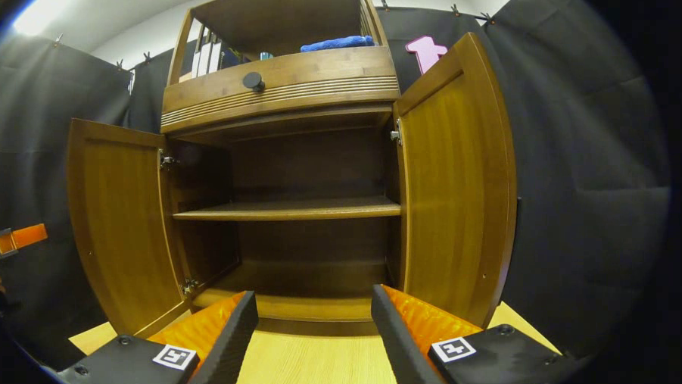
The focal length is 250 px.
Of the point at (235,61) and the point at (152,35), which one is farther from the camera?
Farther: the point at (152,35)

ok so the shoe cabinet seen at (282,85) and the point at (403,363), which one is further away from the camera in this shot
Farther: the shoe cabinet seen at (282,85)

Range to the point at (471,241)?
Approximately 8.9 inches.

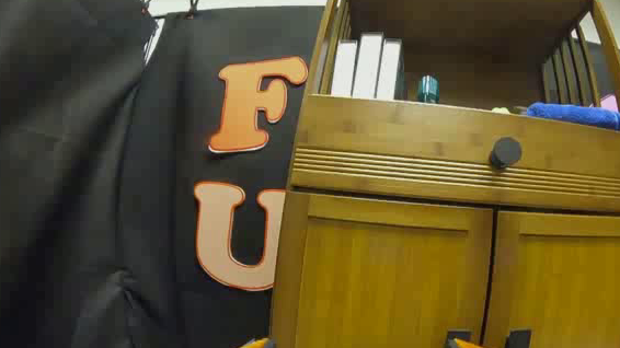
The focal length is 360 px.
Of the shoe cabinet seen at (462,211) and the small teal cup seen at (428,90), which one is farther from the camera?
Farther: the small teal cup

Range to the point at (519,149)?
Approximately 15.0 inches.

